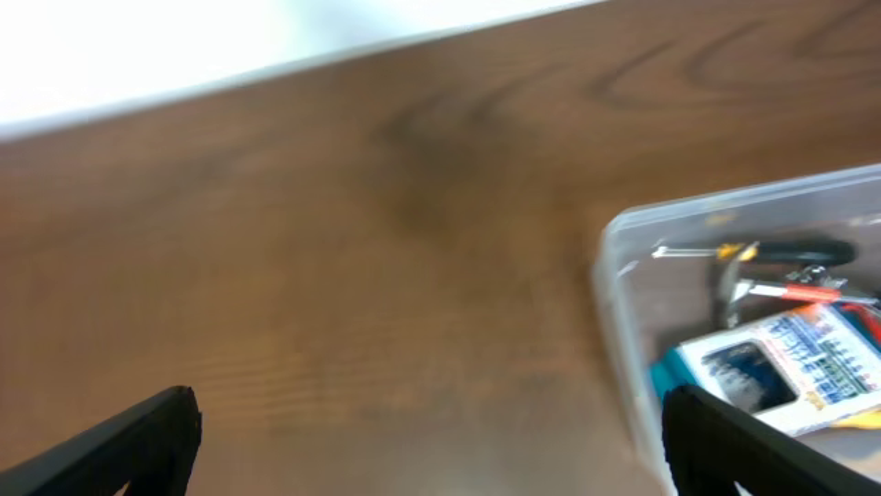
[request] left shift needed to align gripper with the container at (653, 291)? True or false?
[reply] false
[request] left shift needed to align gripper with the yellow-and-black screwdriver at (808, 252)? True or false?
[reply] false
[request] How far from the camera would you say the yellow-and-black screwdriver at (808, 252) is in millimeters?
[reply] approximately 353 mm
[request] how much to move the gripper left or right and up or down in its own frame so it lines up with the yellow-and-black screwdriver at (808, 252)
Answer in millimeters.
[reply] right by 291 mm and down by 86 mm
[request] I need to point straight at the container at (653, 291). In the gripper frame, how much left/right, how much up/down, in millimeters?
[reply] right by 177 mm and down by 125 mm
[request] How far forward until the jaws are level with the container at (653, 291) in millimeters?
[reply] approximately 251 mm
